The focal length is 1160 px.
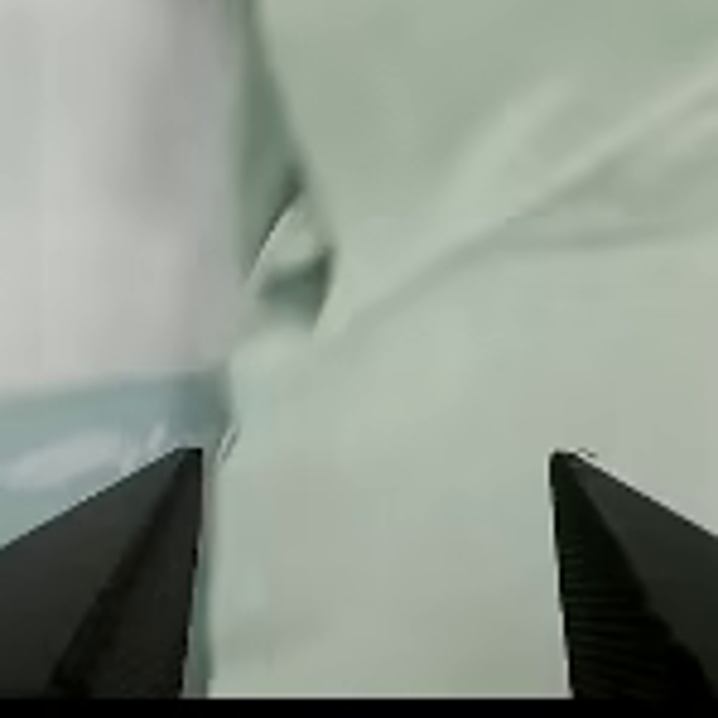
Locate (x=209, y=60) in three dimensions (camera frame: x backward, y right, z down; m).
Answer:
(-0.208, -0.027, -0.054)

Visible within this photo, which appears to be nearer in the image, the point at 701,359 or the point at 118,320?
the point at 118,320

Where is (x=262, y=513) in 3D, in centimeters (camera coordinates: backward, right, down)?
(-27.5, -2.3, 3.6)

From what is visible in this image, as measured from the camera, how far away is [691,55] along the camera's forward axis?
256 mm

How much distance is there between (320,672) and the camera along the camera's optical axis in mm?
316

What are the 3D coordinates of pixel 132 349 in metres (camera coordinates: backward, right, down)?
(-0.235, -0.046, -0.002)

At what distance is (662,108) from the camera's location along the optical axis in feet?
0.857

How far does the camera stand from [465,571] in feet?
1.052

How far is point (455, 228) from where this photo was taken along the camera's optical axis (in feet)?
0.835

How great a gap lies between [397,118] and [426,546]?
12.4cm

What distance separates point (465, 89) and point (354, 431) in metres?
0.085

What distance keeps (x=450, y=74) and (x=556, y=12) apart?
2.6cm

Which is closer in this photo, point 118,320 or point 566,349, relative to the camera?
point 118,320

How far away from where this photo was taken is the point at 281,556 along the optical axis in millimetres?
286

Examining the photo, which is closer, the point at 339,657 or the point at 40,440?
the point at 40,440

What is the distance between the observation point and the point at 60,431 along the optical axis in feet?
0.781

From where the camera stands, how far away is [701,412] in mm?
330

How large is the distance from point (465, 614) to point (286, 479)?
88 mm

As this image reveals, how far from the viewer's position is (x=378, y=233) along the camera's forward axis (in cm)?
24.6

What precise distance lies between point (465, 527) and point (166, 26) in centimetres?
16.3

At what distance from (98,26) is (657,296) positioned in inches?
6.39
